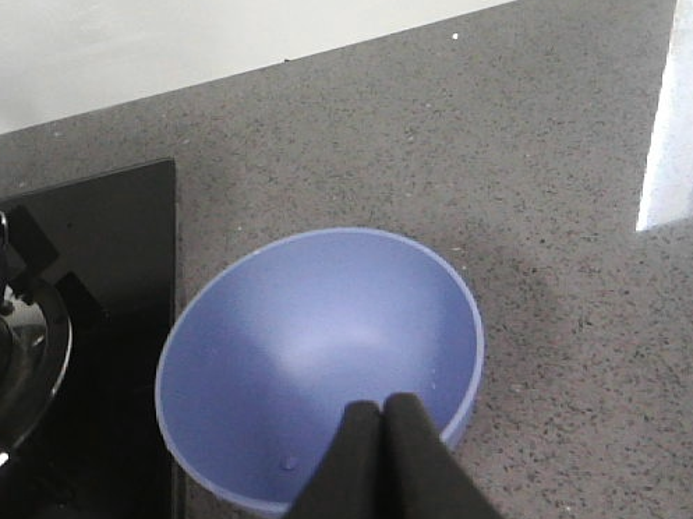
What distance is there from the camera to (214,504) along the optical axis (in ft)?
1.15

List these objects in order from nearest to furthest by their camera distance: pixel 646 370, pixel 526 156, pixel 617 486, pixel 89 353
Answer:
pixel 617 486
pixel 646 370
pixel 89 353
pixel 526 156

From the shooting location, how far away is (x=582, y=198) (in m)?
0.44

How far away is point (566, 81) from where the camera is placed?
1.730ft

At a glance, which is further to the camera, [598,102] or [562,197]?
[598,102]

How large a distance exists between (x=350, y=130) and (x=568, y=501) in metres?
0.32

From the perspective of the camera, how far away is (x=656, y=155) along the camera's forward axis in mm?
455

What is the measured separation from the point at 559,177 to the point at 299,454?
25.4 centimetres

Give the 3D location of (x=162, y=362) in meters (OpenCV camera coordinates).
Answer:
(-0.085, 0.047, 0.321)

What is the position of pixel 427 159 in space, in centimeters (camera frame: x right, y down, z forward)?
(5.9, -7.3, 49.7)

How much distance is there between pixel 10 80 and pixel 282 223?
0.929 feet

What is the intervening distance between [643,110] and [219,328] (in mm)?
341

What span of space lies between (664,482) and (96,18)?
521 mm

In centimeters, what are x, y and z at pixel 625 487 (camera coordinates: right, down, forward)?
(13.0, 10.6, 31.3)

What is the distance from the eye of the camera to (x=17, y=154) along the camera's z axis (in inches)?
23.36

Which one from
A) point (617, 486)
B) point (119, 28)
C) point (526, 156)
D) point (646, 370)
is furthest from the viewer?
point (119, 28)

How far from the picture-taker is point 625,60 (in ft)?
1.74

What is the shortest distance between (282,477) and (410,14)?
0.44 m

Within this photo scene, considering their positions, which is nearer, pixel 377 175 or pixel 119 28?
pixel 377 175

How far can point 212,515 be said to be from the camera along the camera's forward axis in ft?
1.13

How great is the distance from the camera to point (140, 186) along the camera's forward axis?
52.8 cm

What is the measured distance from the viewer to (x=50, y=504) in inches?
14.26

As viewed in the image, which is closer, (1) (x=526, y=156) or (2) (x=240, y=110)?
(1) (x=526, y=156)
